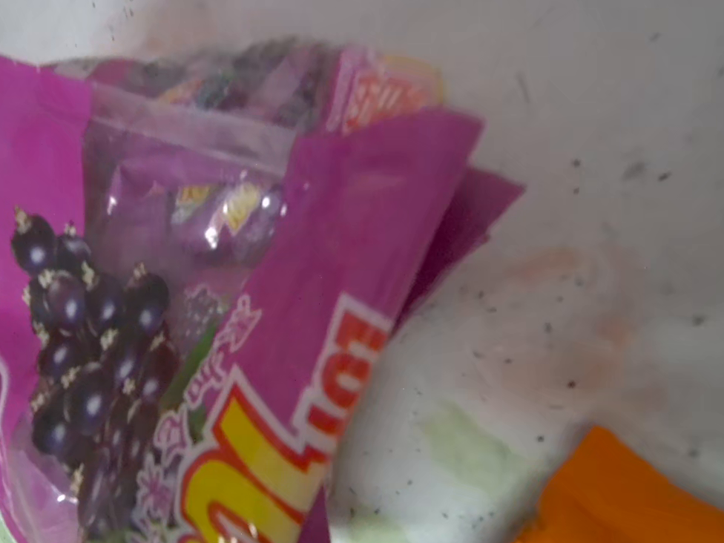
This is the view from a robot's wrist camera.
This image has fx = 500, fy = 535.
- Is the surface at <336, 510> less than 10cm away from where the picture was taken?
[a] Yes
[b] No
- b
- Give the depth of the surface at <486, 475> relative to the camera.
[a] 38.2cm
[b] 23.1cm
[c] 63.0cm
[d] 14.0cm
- d
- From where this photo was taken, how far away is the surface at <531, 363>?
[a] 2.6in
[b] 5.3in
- b
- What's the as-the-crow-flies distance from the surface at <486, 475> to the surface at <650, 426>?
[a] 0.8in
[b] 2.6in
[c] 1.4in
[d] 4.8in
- c
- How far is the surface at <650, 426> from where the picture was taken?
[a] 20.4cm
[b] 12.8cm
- b
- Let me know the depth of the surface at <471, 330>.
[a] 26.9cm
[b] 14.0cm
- b
